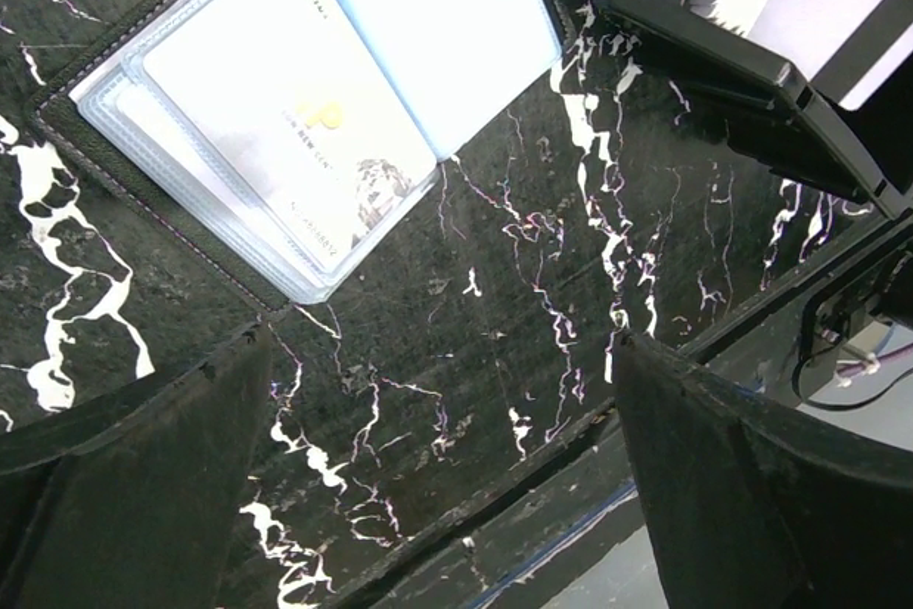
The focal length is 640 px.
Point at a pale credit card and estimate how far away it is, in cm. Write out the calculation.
Location: (266, 71)
Endpoints: (230, 167), (367, 50)
Size in pixels = √((367 − 230)² + (167 − 50)²) = 180 px
Physical size ≈ 5.4 cm
Distance from the camera = focal length × physical size ÷ size in pixels = 640 × 5.4 ÷ 180 = 19.2 cm
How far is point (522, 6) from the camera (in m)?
0.220
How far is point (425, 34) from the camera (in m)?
0.206
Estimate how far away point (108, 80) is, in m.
0.161
